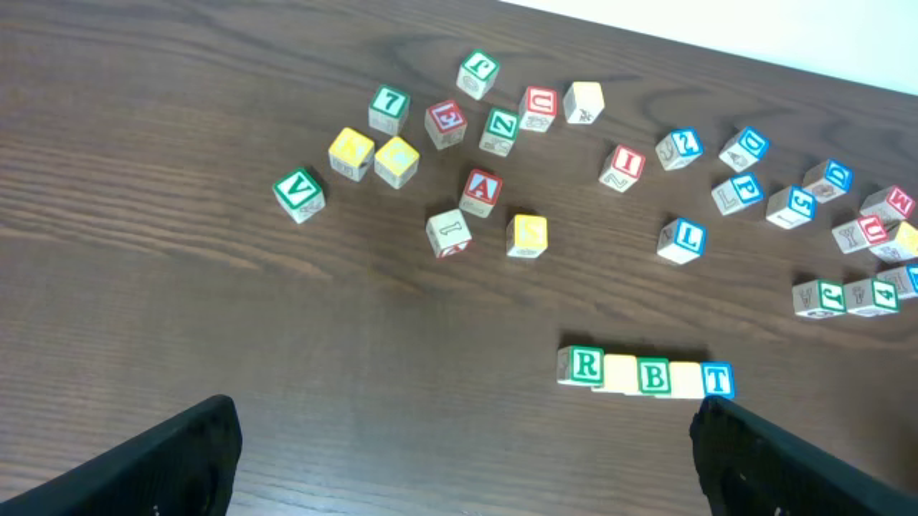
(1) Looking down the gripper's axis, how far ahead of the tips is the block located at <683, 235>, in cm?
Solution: The block located at <683, 235>: 33.5 centimetres.
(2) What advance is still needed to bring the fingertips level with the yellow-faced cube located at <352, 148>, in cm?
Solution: Around 33.9 centimetres to go.
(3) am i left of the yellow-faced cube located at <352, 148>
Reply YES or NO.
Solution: NO
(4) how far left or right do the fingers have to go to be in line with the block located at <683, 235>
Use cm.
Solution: Roughly 20.9 centimetres to the right.
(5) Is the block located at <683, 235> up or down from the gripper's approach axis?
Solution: Shift down.
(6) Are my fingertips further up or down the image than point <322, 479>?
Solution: In the image, the fingertips appear further up.
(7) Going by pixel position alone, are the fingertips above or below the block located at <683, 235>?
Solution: The fingertips appear below the block located at <683, 235> in the image.
